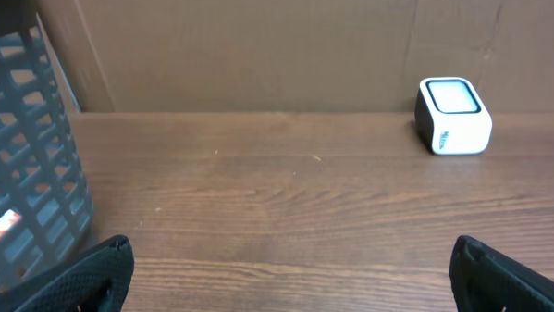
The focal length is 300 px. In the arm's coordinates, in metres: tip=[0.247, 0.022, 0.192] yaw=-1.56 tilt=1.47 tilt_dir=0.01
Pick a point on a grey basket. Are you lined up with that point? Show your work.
Grey basket: at (38, 181)
Going straight down, the gripper lands: below the image
Error right in the image ≈ -0.210 m
Error up in the image ≈ 0.133 m
Image right, in the arm's axes = (cos(yaw), sin(yaw)) = (cos(-1.56), sin(-1.56)) = (0.011, -1.000)
Image up, in the arm's axes = (-sin(yaw), cos(yaw)) = (1.000, 0.011)
Move = error right * image right + error up * image up = -0.210 * (0.011, -1.000) + 0.133 * (1.000, 0.011) = (0.131, 0.211) m
Target = tip + move = (0.247, 0.022) + (0.131, 0.211) = (0.378, 0.233) m
Distance to move = sqrt(0.131^2 + 0.211^2) = 0.248 m
Lined up (within 0.02 m)? 0.248 >= 0.02, so no
